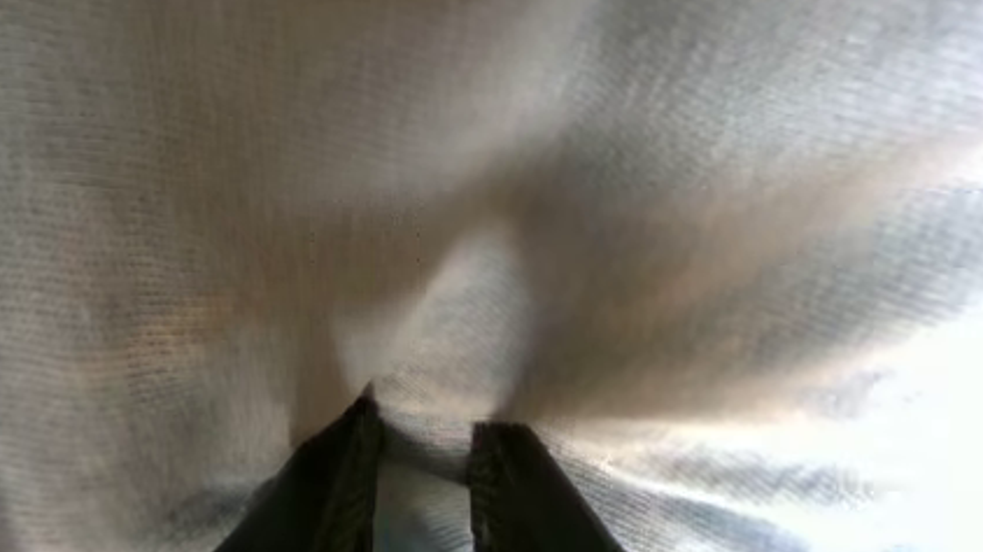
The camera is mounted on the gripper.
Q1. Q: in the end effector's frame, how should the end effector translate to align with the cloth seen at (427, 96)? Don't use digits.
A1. one millimetre to the right / forty-nine millimetres up

